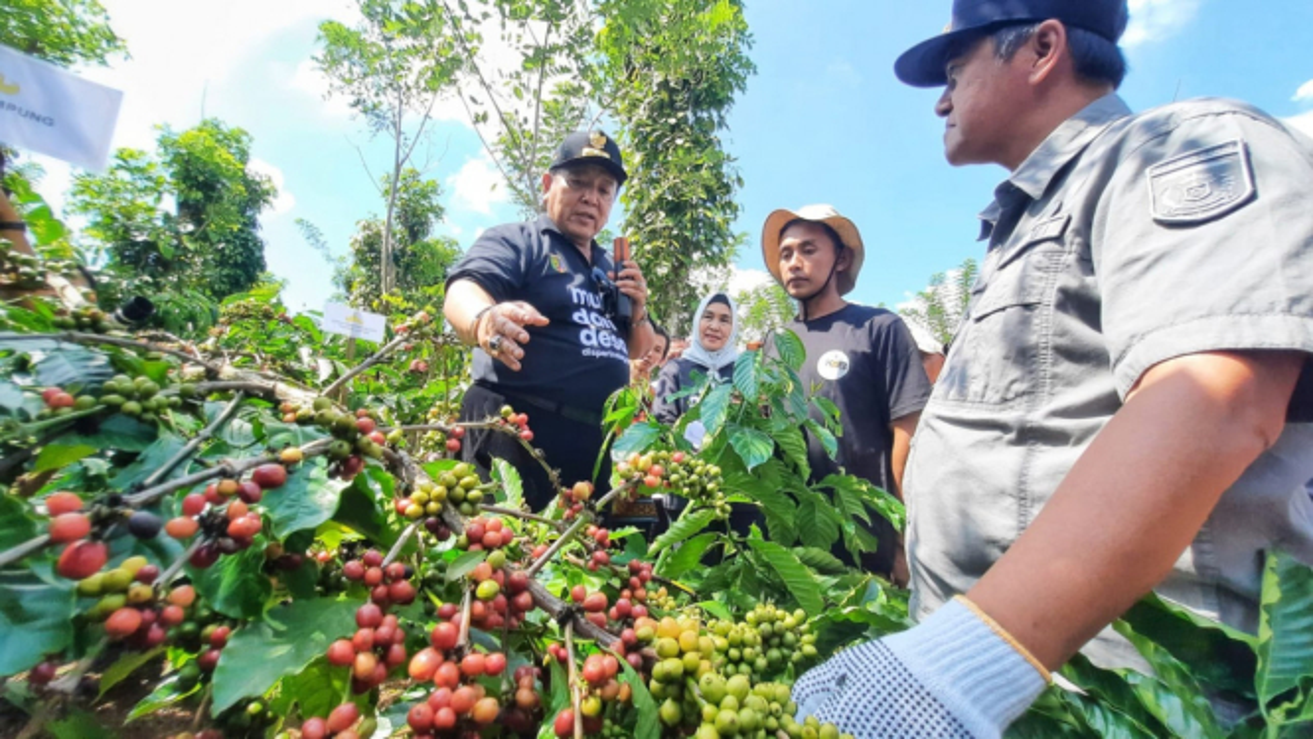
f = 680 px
Which is further into the scene, the man in black cap at (549, 321) or the straw hat at (818, 218)?
[1] the man in black cap
[2] the straw hat
2
What's the distance to the dark cap at (591, 153) from the camera position?
[1] 1.8 m
[2] 0.7 m
[3] 1.1 m
1
Depth to the man in straw hat at (849, 356), please.
[1] 1.8 m
[2] 3.6 m
1
Is the surface at (1308, 593) nearer to the point the photo was taken from than the surface at (599, 178)?
[1] No
[2] Yes
2
Let me check the distance from the surface at (66, 419) to the straw hat at (818, 218).
[1] 1.8 m
[2] 0.2 m
[3] 0.4 m
[4] 0.8 m
1
Give the depth of the surface at (66, 419) relative to the camera.
[1] 1.4 m
[2] 0.7 m
[3] 2.8 m
[4] 0.3 m
2
How far off is the dark cap at (591, 153) from the man in straw hat at (849, 356)?
[1] 0.9 m
[2] 0.5 m
1
